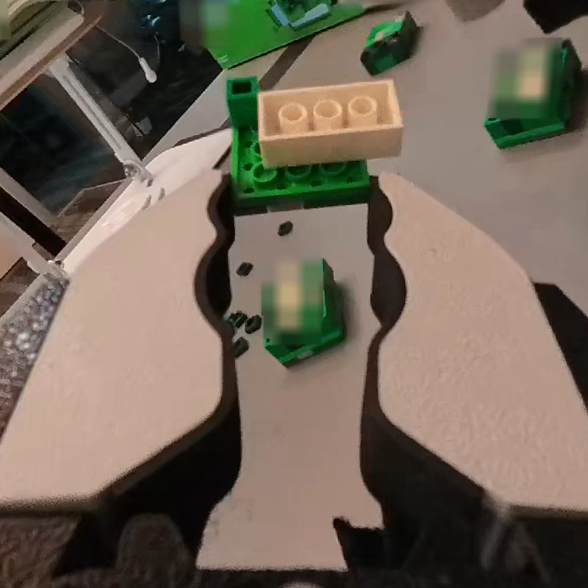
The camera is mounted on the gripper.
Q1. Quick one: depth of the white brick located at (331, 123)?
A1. 12.6 centimeters.

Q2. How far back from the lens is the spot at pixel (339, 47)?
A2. Its depth is about 50.5 centimeters.

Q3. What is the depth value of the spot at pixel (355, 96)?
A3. I'd say 13.0 centimeters.

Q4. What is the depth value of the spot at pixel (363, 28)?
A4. About 50.0 centimeters.

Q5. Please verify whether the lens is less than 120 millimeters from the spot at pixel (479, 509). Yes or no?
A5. Yes

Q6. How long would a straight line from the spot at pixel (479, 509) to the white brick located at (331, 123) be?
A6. About 8.7 centimeters.

